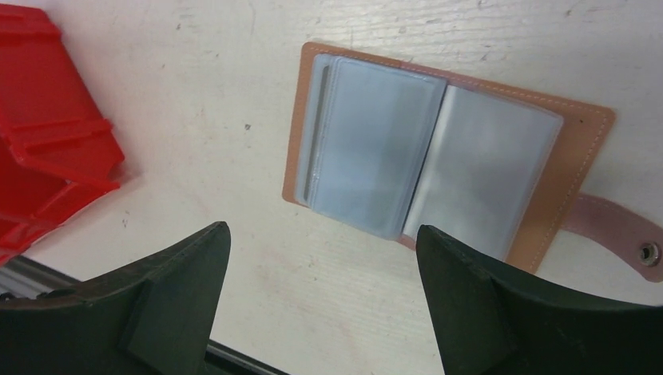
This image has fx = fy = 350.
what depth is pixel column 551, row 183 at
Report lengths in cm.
17.4cm
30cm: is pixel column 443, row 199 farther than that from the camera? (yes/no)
no
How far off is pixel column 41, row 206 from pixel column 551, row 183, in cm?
42.5cm
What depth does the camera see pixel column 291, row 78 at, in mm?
218mm
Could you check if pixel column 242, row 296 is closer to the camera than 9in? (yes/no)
no
